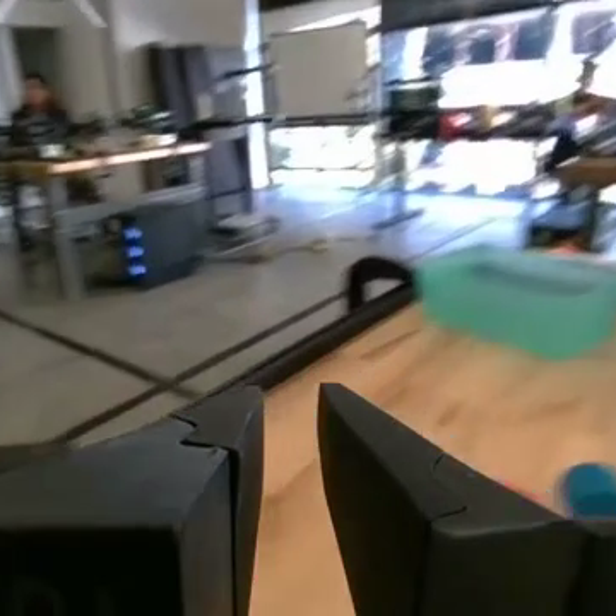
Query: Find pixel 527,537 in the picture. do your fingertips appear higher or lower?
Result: higher
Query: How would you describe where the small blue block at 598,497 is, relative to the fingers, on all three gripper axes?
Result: right 19.9 cm, down 15.4 cm, forward 16.8 cm
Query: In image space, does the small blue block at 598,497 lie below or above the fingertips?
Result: below
